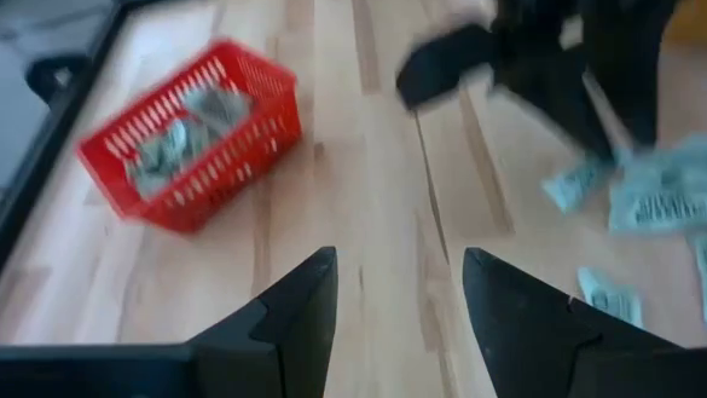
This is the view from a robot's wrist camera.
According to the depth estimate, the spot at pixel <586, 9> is 0.189 metres from the camera.
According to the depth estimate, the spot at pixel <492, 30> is 0.173 metres from the camera.
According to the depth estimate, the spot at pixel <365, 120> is 0.322 metres from the camera.
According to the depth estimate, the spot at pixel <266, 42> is 0.424 metres from the camera.
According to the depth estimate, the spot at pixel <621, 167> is 0.237 metres from the camera.
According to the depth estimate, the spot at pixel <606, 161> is 0.203 metres from the camera.
